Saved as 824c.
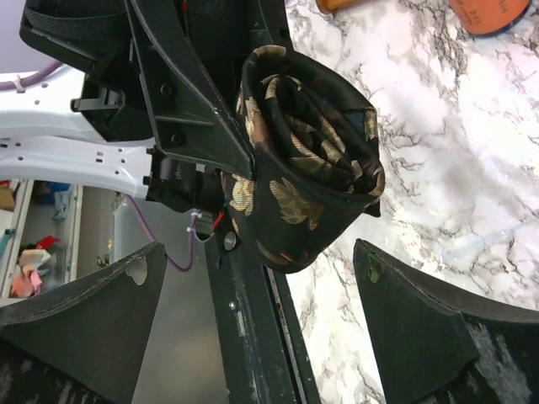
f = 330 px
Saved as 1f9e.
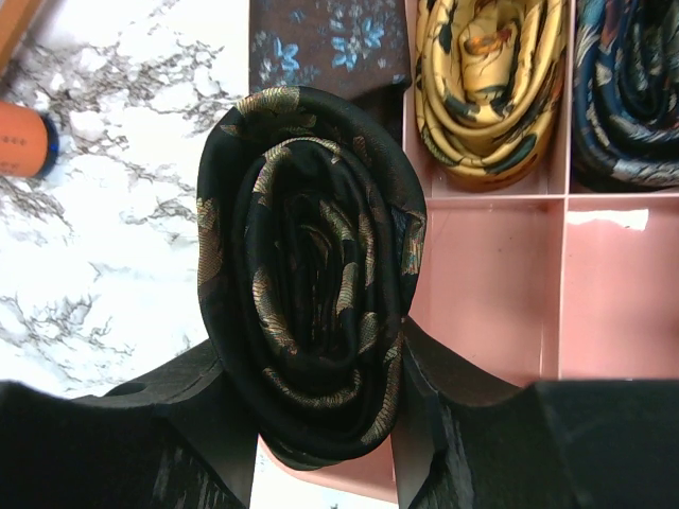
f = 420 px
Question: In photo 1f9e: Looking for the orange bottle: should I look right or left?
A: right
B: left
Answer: B: left

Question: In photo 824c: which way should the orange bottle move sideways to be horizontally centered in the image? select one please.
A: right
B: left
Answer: B: left

